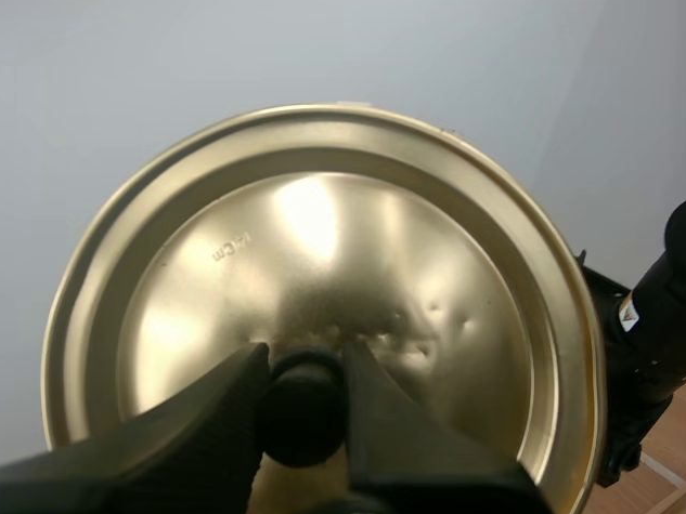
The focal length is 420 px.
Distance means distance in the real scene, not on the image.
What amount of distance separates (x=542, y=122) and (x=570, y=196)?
4.03 inches

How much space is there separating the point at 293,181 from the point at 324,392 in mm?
67

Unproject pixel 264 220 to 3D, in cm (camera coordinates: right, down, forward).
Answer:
(-2.5, -1.2, 13.6)

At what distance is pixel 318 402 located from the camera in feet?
0.344

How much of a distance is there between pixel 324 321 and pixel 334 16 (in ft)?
1.344

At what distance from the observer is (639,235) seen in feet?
1.883

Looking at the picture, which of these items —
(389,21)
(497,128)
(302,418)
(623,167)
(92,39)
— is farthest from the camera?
(623,167)

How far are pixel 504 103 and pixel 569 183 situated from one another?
137mm

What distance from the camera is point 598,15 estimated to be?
0.501 meters

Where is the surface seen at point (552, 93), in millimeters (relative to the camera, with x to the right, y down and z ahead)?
(255, -200, 505)

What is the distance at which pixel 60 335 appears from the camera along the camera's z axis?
134mm

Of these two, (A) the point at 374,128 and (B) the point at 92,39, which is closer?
(A) the point at 374,128

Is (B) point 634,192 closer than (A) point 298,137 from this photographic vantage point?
No

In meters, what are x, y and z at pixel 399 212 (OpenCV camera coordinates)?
(0.018, -0.014, 0.133)

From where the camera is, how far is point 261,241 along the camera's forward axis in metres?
0.137

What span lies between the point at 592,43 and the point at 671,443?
516mm

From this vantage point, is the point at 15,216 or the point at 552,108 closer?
the point at 15,216

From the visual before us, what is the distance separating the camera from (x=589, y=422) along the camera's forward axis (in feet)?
0.396

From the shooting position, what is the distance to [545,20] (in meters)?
0.488

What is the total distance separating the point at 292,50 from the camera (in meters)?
0.435

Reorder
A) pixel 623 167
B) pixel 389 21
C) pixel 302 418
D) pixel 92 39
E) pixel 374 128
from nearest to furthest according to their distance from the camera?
1. pixel 302 418
2. pixel 374 128
3. pixel 92 39
4. pixel 389 21
5. pixel 623 167

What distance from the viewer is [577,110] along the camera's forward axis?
1.694 ft

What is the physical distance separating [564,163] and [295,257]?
501 millimetres
